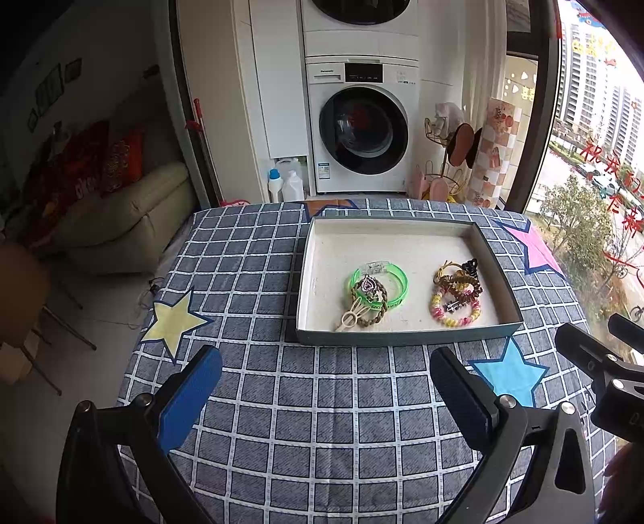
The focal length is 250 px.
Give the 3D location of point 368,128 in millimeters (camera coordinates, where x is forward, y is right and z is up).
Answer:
(1102, 225, 756)

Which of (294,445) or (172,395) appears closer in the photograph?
(172,395)

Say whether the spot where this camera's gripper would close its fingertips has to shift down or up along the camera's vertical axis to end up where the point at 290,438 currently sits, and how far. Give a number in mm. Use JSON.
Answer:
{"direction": "down", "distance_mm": 133}

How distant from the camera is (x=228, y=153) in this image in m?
1.002

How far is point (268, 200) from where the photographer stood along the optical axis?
1.345 m

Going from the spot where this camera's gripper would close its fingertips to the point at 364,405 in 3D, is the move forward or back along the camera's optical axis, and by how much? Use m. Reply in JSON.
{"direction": "forward", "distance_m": 0.105}

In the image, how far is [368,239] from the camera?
40.8 cm

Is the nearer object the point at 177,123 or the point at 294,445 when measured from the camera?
the point at 294,445

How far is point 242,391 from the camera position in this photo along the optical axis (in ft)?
0.826

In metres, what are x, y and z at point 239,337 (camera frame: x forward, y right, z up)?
(0.300, -0.110, -0.080)

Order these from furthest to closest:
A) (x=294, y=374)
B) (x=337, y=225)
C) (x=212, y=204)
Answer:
1. (x=212, y=204)
2. (x=337, y=225)
3. (x=294, y=374)

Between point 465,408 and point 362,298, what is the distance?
23.9cm

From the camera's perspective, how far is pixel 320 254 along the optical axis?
0.391 metres

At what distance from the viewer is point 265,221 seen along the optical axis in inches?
18.24

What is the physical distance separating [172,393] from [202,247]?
41.1 cm

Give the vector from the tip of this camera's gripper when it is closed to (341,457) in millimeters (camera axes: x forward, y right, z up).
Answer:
(69, 18, -146)

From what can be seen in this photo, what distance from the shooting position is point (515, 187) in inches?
37.23

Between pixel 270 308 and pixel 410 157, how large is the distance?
1384mm

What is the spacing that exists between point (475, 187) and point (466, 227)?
811mm

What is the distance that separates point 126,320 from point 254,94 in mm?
1333

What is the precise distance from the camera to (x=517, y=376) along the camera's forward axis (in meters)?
0.228

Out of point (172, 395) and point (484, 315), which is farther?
point (484, 315)

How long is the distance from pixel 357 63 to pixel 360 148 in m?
0.494

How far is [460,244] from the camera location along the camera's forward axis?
388 millimetres

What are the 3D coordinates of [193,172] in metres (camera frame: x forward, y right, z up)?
(1.105, -0.696, 0.549)

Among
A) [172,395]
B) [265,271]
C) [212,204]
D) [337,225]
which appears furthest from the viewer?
[212,204]

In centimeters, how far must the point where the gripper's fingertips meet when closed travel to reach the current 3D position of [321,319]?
18.2
